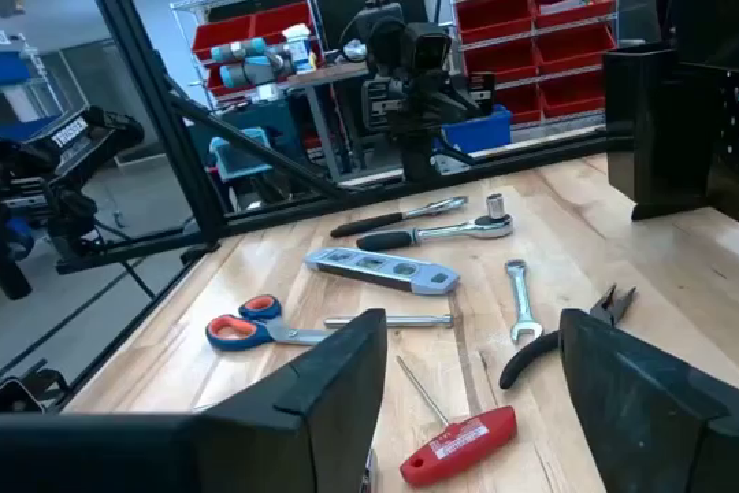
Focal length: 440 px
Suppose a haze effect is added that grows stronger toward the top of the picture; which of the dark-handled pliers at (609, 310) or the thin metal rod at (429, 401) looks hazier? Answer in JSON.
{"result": "the dark-handled pliers"}
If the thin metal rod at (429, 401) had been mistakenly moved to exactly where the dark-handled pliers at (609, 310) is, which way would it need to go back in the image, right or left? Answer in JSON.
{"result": "left"}
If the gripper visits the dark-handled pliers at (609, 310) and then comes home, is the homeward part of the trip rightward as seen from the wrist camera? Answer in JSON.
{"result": "no"}
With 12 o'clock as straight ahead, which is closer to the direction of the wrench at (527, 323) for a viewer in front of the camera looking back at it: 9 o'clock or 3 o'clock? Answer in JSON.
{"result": "9 o'clock"}
